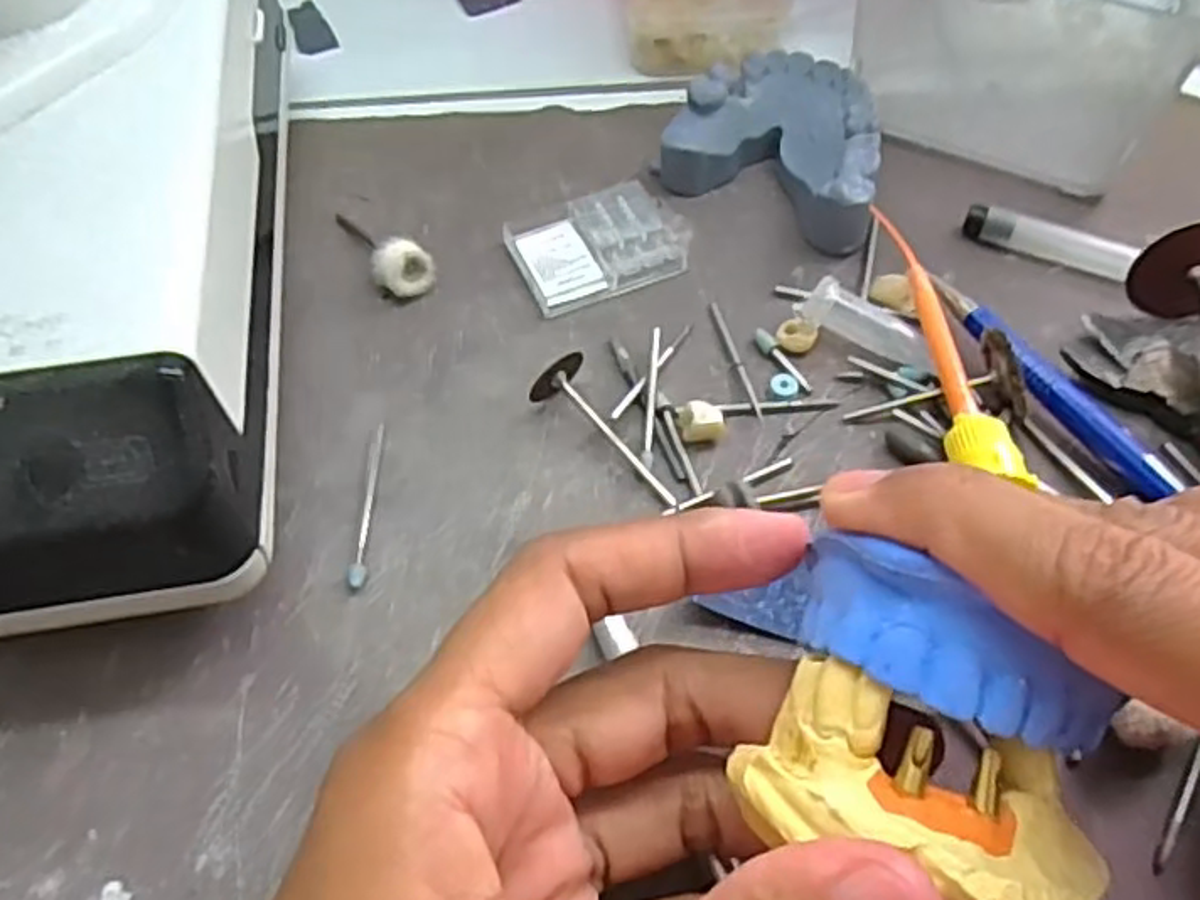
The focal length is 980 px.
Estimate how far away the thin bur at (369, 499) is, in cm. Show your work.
Opposite edges: (382, 423), (353, 593)
Real span ≈ 4.2 cm
Span in pixels = √((382 − 353)² + (593 − 423)²) = 172 px
Distance = focal length × real span ÷ span in pixels = 980 × 4.2 ÷ 172 = 23.9 cm
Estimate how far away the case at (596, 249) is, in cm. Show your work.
Opposite edges: (520, 275), (682, 216)
Real span ≈ 5.0 cm
Span in pixels = √((682 − 520)² + (275 − 216)²) = 172 px
Distance = focal length × real span ÷ span in pixels = 980 × 5.0 ÷ 172 = 28.5 cm
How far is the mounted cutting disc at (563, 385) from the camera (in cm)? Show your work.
Opposite edges: (567, 353), (667, 508)
Real span ≈ 4.6 cm
Span in pixels = √((667 − 567)² + (508 − 353)²) = 184 px
Distance = focal length × real span ÷ span in pixels = 980 × 4.6 ÷ 184 = 24.5 cm
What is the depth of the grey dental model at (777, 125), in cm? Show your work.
Opposite edges: (661, 135), (870, 217)
Real span ≈ 6.7 cm
Span in pixels = √((870 − 661)² + (217 − 135)²) = 225 px
Distance = focal length × real span ÷ span in pixels = 980 × 6.7 ÷ 225 = 29.2 cm
